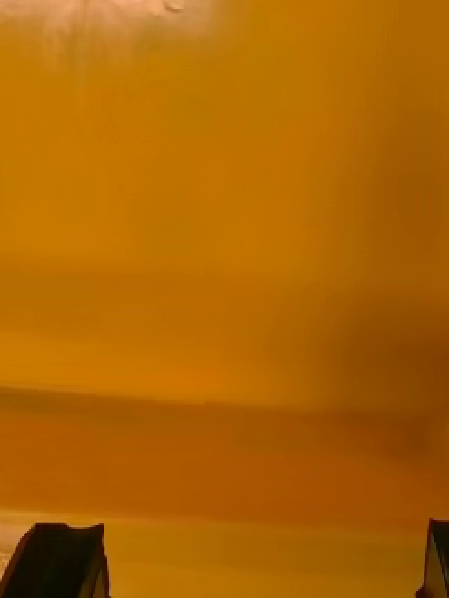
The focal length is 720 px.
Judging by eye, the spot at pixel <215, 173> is 25.9 centimetres from the camera.
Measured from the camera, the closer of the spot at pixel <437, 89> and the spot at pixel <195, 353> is the spot at pixel <437, 89>.
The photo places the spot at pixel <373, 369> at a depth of 28.4 centimetres.
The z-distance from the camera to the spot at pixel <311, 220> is 26.4 centimetres.
